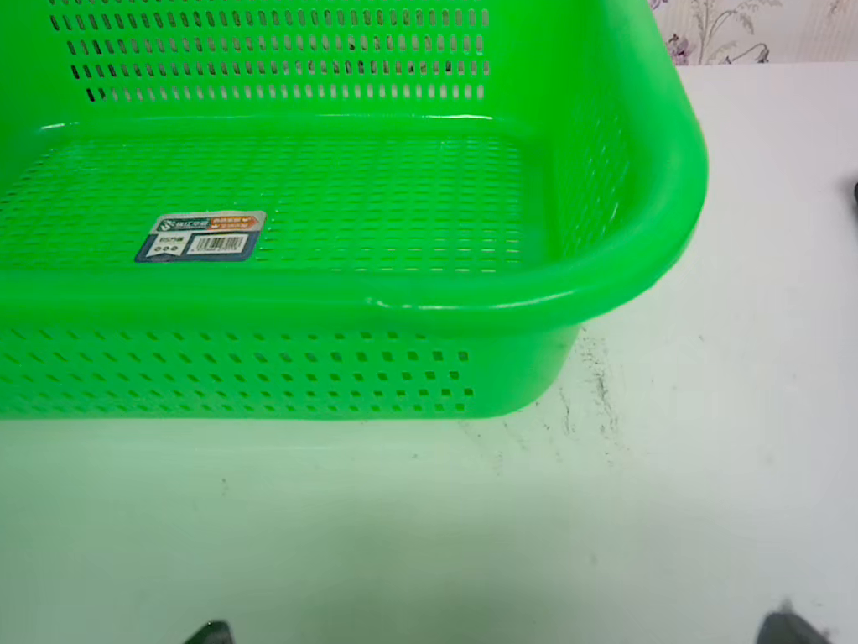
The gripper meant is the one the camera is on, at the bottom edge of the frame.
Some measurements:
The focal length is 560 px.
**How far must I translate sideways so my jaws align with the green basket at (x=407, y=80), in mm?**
left: 57mm

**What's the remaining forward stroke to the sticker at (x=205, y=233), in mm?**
204mm

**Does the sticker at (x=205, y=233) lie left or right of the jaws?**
left

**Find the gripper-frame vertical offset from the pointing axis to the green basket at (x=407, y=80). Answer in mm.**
up: 58mm

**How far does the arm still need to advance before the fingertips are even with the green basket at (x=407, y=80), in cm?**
28.4cm

